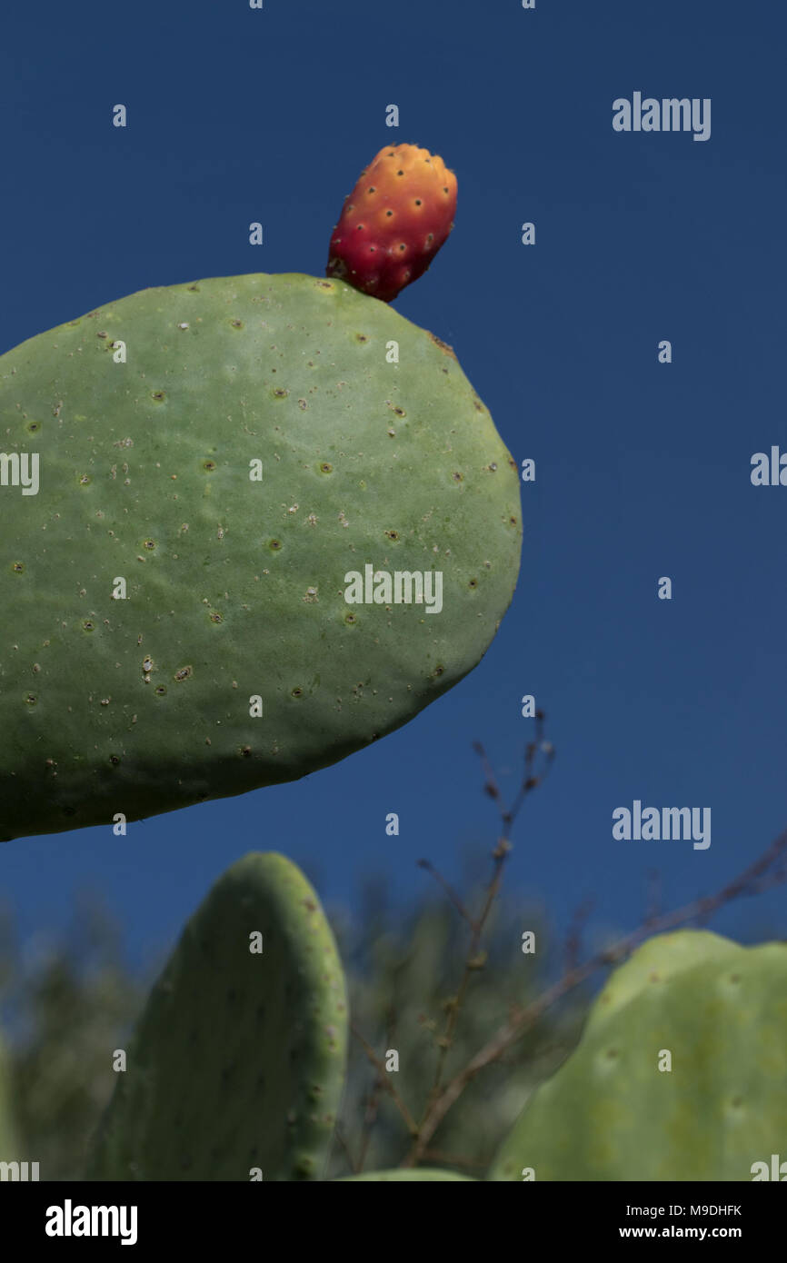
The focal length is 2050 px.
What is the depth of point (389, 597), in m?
0.893
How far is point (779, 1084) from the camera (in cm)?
76.9
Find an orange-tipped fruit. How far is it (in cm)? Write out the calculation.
Pixel: (393, 221)
Edge pixels: (356, 288), (430, 153)
Apparent span = sqrt((430 - 356)**2 + (288 - 153)**2) = 154 px
True span ~ 7.3 cm
Depth = focal length * true span / apparent span = 2050 * 7.3 / 154 = 97.2 cm
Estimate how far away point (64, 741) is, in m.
0.882
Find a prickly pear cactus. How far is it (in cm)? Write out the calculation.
Pixel: (236, 1041)
Edge pixels: (181, 1179), (297, 870)
Apparent span = sqrt((297 - 181)**2 + (1179 - 870)**2) = 330 px
True span ~ 17.0 cm
Depth = focal length * true span / apparent span = 2050 * 17.0 / 330 = 105.6 cm
